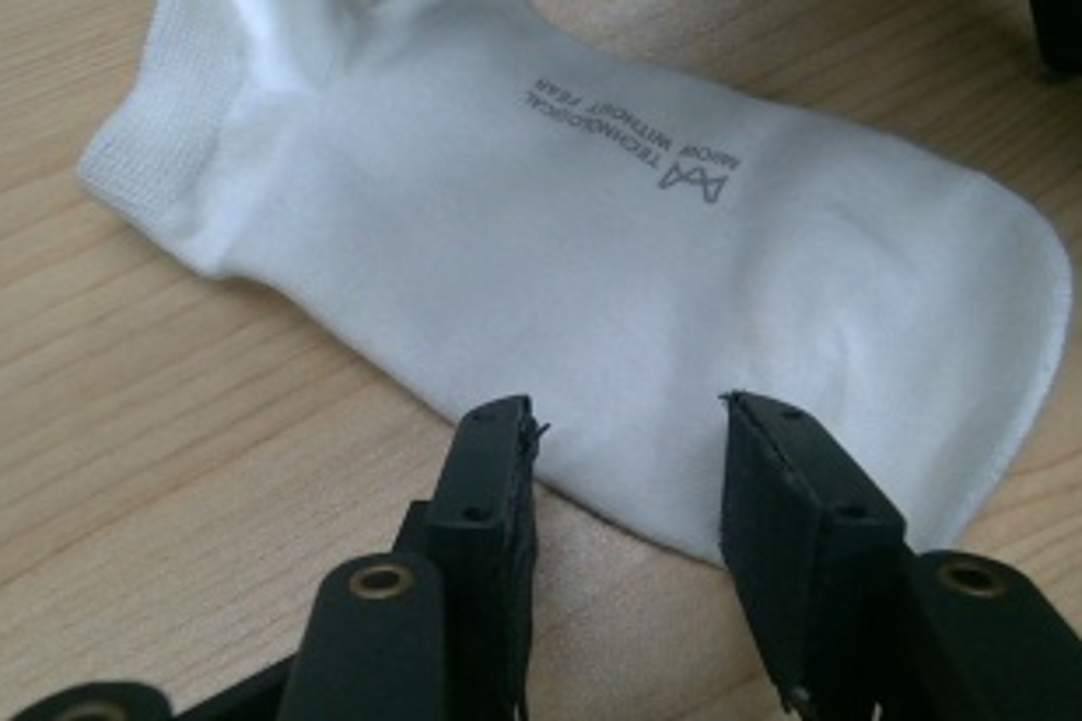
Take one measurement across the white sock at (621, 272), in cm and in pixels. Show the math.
Physical size ≈ 16.1 cm
Edges: (143, 65), (1017, 444)
Apparent size = sqrt((1017 - 143)^2 + (444 - 65)^2) = 953 px
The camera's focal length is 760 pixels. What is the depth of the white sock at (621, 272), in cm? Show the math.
Distance from the camera = focal length * physical size / apparent size = 760 * 16.1 / 953 = 12.8 cm
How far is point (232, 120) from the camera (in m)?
0.136
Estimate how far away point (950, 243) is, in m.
0.127
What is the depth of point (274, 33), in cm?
13.8
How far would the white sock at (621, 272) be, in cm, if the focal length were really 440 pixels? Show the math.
Distance from the camera = focal length * physical size / apparent size = 440 * 16.1 / 953 = 7.4 cm
